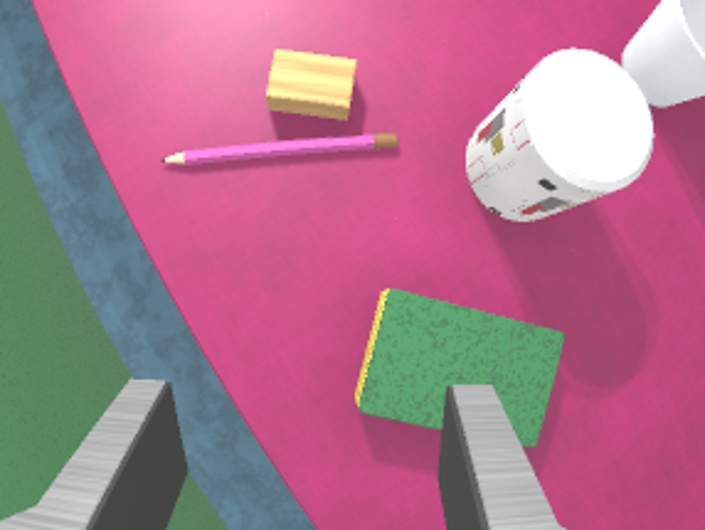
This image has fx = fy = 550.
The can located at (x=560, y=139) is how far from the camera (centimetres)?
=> ~23.6 cm.
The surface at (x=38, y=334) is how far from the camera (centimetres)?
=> ~66.2 cm.
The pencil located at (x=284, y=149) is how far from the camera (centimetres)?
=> ~32.9 cm.
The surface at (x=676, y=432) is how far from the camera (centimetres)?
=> ~34.4 cm.
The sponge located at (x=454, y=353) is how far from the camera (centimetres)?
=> ~30.1 cm.
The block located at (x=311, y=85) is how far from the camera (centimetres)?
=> ~31.5 cm.
